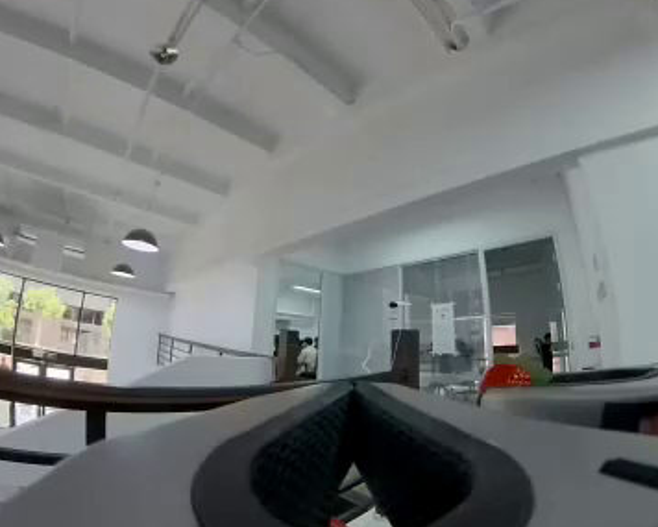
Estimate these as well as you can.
Does the spot at pixel <178, 113> fall at a range of less than 200 centimetres from the camera?
Answer:
No.
Which one is closer to the lens, the spot at pixel <394, 354> or the spot at pixel <583, 237>, in this image?
Answer:
The spot at pixel <394, 354>.
Which of the spot at pixel <352, 206> and the spot at pixel <289, 180> is the camera farther from?
Answer:
The spot at pixel <289, 180>.
What depth would a depth sensor at the camera report for the spot at pixel <193, 50>? (in cm)
Answer:
226 centimetres.
quick q: the spot at pixel <588, 276> under 130 centimetres from the cam?
Answer:
No.
Estimate the true distance between the spot at pixel <289, 180> and the spot at pixel <352, 206>. (in cm)
Answer:
125 centimetres.
How far off is the spot at pixel <588, 276> from the spot at pixel <394, 354>? (in cm)
Answer:
218 centimetres.
